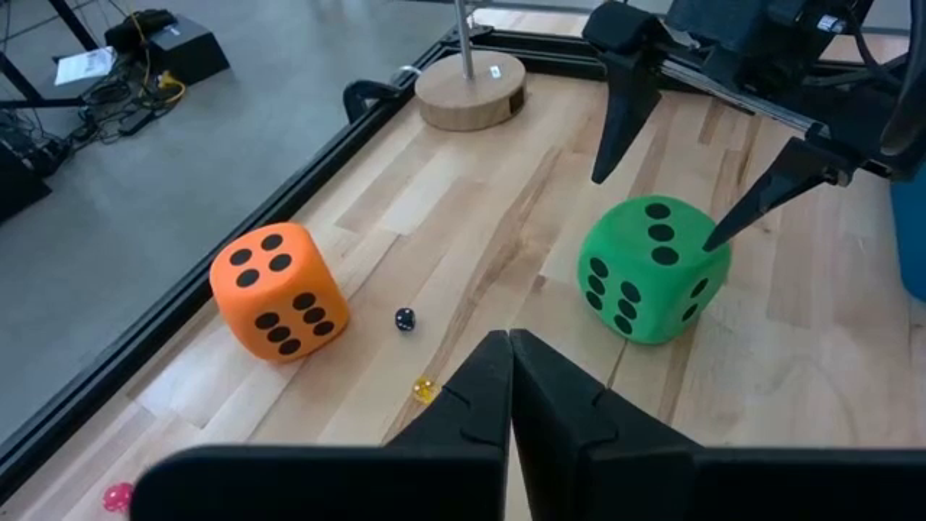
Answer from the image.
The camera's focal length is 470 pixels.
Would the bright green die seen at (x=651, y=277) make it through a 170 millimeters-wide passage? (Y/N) Y.
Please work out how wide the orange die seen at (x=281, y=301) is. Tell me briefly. Around 78 millimeters across.
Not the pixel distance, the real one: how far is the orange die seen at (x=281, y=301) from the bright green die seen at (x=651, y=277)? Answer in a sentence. I'd say 254 millimeters.
